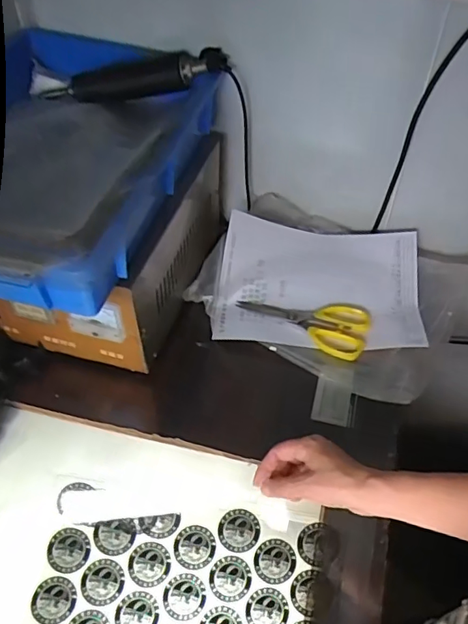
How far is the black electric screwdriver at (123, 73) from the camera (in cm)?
64.6
